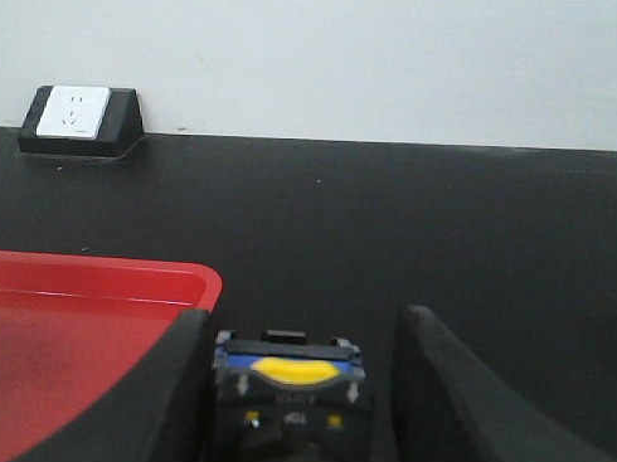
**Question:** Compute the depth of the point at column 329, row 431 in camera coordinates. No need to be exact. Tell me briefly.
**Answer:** 3 inches from the camera.

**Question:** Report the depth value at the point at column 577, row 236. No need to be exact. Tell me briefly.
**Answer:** Estimated at 26 inches.

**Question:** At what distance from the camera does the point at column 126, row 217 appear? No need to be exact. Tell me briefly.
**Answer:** It's roughly 28 inches from the lens.

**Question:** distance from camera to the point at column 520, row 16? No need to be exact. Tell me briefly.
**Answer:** It's roughly 29 inches from the lens.

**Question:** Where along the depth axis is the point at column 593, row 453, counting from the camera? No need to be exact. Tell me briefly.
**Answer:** Its depth is about 3 inches.

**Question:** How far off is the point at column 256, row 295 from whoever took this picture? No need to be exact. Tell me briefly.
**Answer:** Estimated at 23 inches.

